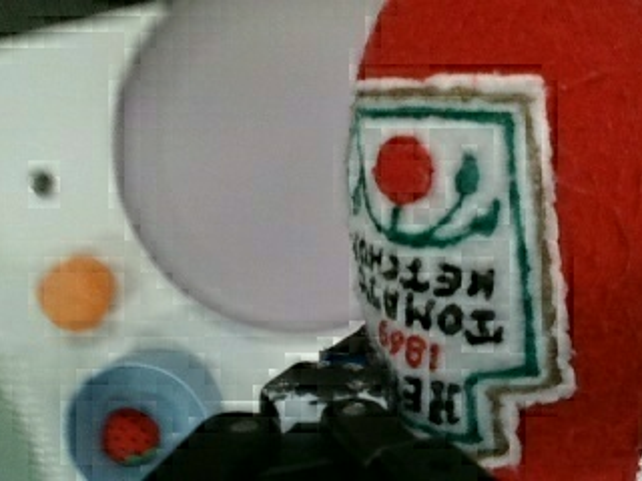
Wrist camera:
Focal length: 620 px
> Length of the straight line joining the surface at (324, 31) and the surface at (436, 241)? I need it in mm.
around 344 millimetres
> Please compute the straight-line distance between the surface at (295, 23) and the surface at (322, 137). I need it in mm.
around 77 millimetres
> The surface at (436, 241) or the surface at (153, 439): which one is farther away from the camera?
the surface at (153, 439)
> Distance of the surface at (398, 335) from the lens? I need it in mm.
around 111 millimetres
